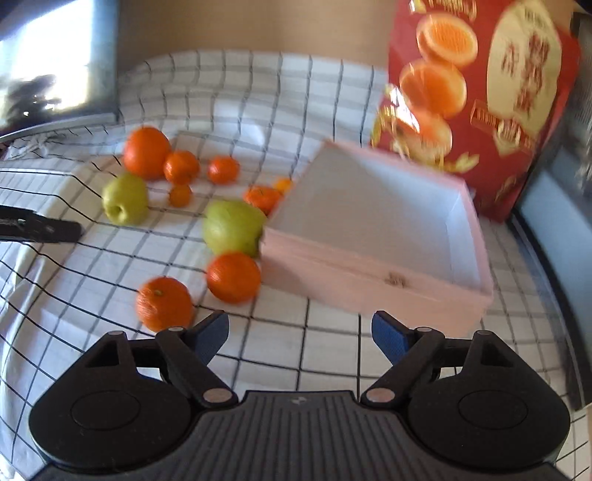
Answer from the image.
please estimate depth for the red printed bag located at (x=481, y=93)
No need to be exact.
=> Looks like 25 centimetres.
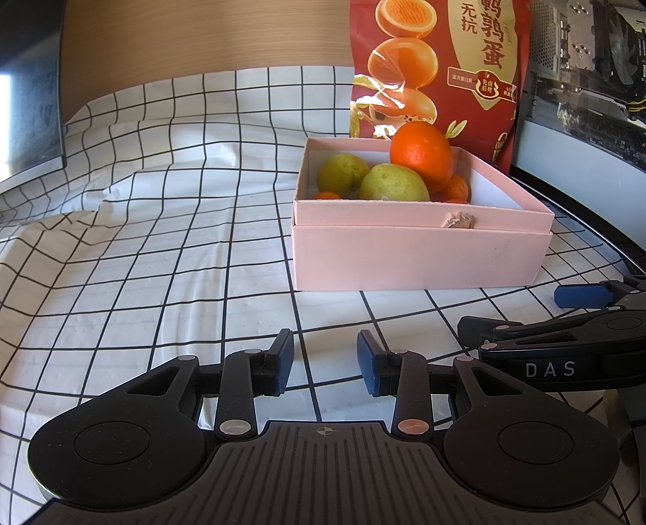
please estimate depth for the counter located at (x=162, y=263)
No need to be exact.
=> Looks like 24 centimetres.
